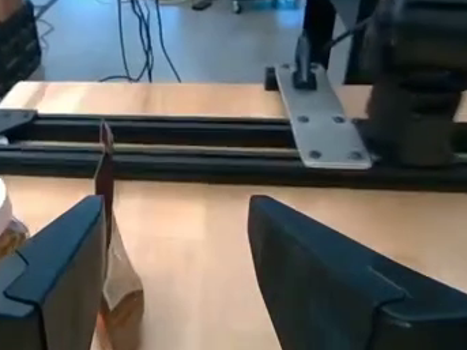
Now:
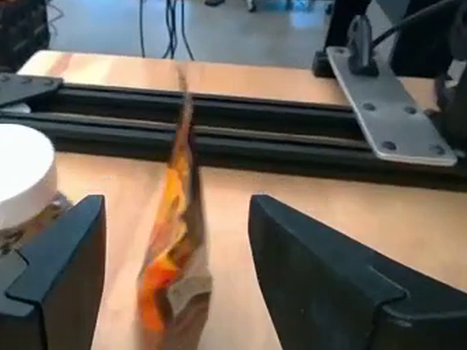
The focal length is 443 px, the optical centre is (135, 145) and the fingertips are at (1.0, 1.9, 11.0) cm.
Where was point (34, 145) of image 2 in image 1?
out of view
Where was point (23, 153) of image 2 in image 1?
out of view
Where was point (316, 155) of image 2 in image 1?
[253, 167]
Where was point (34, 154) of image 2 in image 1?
out of view
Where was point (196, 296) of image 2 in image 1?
[130, 293]
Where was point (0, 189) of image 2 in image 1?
out of view
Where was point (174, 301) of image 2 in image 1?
[108, 299]
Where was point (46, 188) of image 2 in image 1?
[2, 218]
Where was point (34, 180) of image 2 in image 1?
out of view
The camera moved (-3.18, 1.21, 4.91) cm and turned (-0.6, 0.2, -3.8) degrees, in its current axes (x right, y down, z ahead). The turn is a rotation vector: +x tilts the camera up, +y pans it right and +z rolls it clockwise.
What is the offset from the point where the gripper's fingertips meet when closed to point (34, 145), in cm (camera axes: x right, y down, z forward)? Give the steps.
In image 1: out of view, so can't triangulate
Depth by eye ≈ 14.9 cm
Right of the camera = (x - centre x) × depth / focal length = (34 - 135) × 14.9 / 443 = -3.4 cm
Down from the camera = (y - centre y) × depth / focal length = (145 - 145) × 14.9 / 443 = 0.0 cm
From the fingertips = (right, down, depth) - fingertips = (-3.4, 0.0, 14.9) - (1.0, 1.9, 11.0) = (-4.4, -1.9, 3.9) cm
Is that point where the fingertips would close? no
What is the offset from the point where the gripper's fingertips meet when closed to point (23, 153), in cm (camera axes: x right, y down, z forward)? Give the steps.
In image 1: out of view, so can't triangulate
Depth by eye ≈ 14.6 cm
Right of the camera = (x - centre x) × depth / focal length = (23 - 135) × 14.6 / 443 = -3.7 cm
Down from the camera = (y - centre y) × depth / focal length = (153 - 145) × 14.6 / 443 = 0.3 cm
From the fingertips = (right, down, depth) - fingertips = (-3.7, 0.3, 14.6) - (1.0, 1.9, 11.0) = (-4.7, -1.6, 3.6) cm
Is that point where the fingertips would close? no
